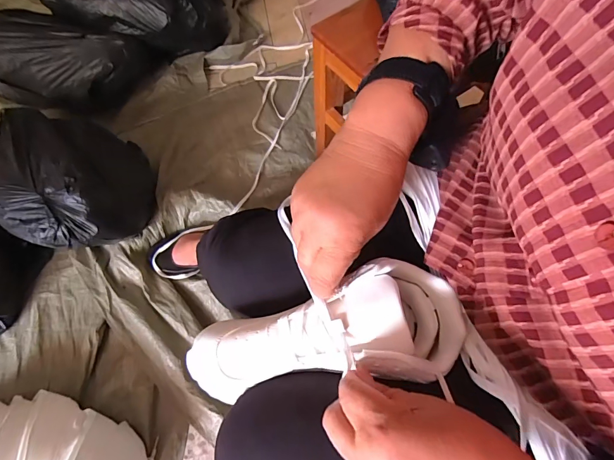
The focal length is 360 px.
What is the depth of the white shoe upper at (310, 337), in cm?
32.3
